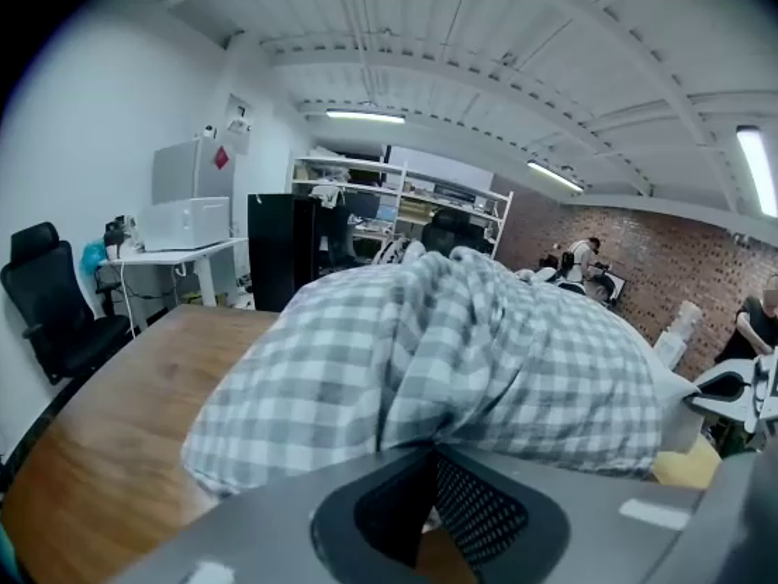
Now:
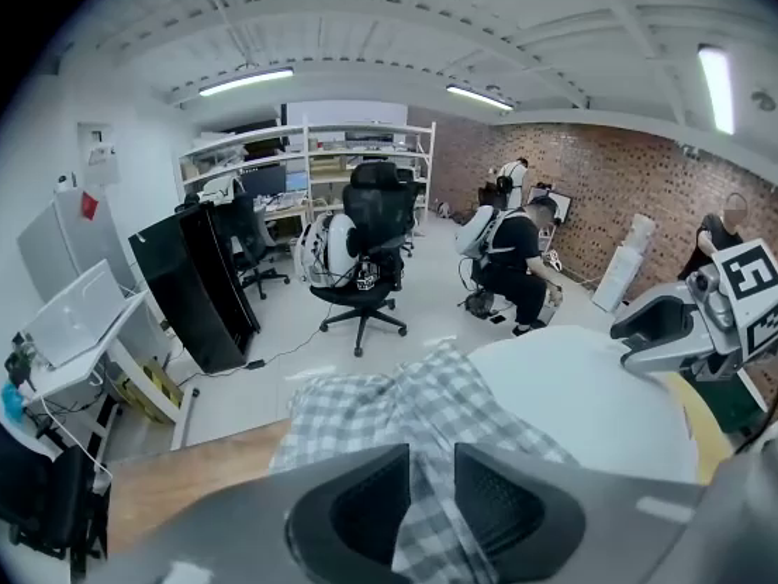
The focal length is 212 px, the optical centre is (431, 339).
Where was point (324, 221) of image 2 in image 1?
[403, 243]
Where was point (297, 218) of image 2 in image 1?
[378, 242]
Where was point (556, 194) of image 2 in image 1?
[612, 275]
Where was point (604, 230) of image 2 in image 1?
[652, 315]
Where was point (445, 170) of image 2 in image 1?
[514, 238]
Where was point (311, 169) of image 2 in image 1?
[400, 207]
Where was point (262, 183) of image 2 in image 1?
[357, 205]
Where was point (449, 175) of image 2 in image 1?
[517, 242]
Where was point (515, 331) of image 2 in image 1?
hidden
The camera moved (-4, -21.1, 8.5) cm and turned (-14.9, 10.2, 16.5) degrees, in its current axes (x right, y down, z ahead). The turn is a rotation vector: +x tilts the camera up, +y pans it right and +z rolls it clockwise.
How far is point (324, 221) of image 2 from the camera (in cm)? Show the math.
In image 1: (403, 243)
Lens distortion: too large to triangulate
Depth ≈ 101.6 cm
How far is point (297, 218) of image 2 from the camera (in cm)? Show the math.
In image 1: (378, 242)
Lens distortion: too large to triangulate
Depth ≈ 250.1 cm
